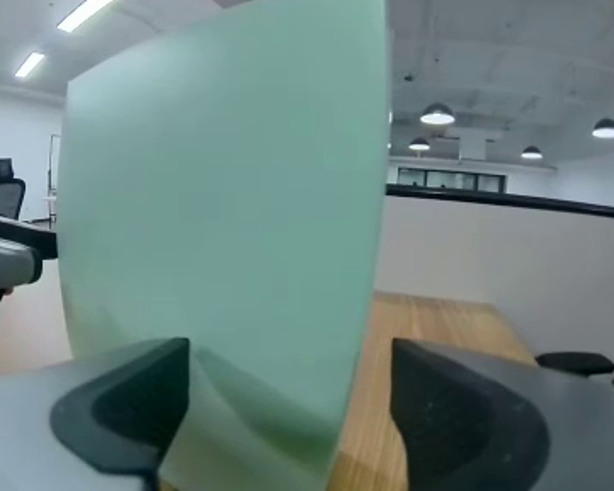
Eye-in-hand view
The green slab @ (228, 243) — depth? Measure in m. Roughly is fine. 0.09
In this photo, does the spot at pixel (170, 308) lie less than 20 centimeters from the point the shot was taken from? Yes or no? Yes.
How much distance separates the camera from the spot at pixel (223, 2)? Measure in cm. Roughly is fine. 112
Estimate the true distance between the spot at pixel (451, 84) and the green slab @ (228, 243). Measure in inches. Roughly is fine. 210
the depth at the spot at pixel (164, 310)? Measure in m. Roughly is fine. 0.10
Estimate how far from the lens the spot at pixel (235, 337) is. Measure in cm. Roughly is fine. 9
